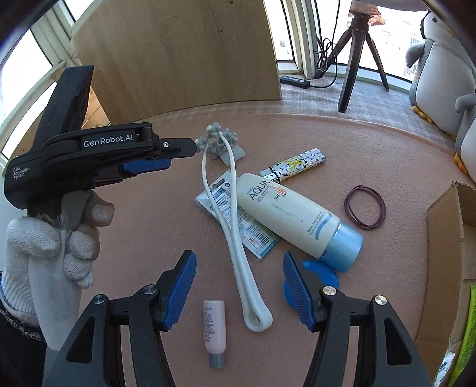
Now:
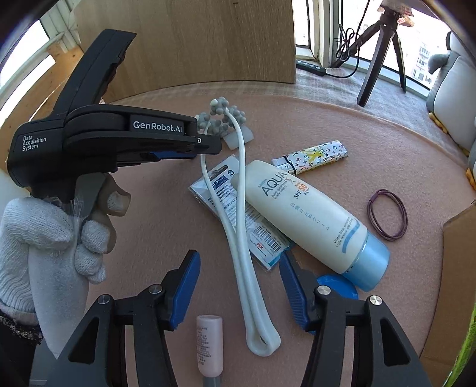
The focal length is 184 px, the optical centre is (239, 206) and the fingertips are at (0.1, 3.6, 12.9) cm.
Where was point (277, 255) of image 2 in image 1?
[266, 247]
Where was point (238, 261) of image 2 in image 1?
[234, 255]
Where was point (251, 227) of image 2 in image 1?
[244, 226]
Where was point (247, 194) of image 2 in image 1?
[239, 200]
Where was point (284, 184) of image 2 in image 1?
[267, 190]
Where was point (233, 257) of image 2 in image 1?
[231, 253]
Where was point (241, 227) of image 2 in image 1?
[234, 227]
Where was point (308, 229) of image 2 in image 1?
[286, 223]
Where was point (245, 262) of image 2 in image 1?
[239, 256]
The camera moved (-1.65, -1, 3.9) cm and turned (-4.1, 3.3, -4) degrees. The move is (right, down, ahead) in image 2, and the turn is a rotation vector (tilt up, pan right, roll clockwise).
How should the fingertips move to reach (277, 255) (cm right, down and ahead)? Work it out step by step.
In image 1: (266, 247)
Lens distortion: small
Corrected for the turn = (266, 247) rotated by (4.1, -3.3, 4) degrees = (253, 235)
Disparity in x = 253 - 277 = -24 px
Pixels from centre = 253 - 239 = 14 px
Depth = (focal length × move right - pixels from centre × move ahead) / disparity = (184 × (-1.65) - 14 × 3.9) / (-24) = (-303.6 - 54.6) / (-24) = -358.2 / (-24) = 14.9 cm
Right of the camera ≈ 3.3 cm
Down from the camera ≈ 4.1 cm
Offset = (right, down, depth) - fingertips = (3.3, 4.1, 14.9) - (0.1, 3.6, 12.9) = (3.2, 0.5, 2.0) cm
Would the fingertips close on that exact spot? no
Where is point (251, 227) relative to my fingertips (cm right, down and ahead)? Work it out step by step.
In image 1: (244, 226)
Lens distortion: small
Corrected for the turn = (244, 226) rotated by (4.1, -3.3, 4) degrees = (232, 213)
Disparity in x = 232 - 251 = -19 px
Pixels from centre = 232 - 239 = -7 px
Depth = (focal length × move right - pixels from centre × move ahead) / disparity = (184 × (-1.65) - (-7) × 3.9) / (-19) = (-303.6 - (-27.3)) / (-19) = -276.3 / (-19) = 14.5 cm
Right of the camera = (x - centre x) × depth / focal length = (251 - 239) × 14.5 / 184 = 0.9 cm
Down from the camera = (y - centre y) × depth / focal length = (227 - 206) × 14.5 / 184 = 1.7 cm
Offset = (right, down, depth) - fingertips = (0.9, 1.7, 14.5) - (0.1, 3.6, 12.9) = (0.8, -1.9, 1.6) cm
Would the fingertips close on that exact spot? no
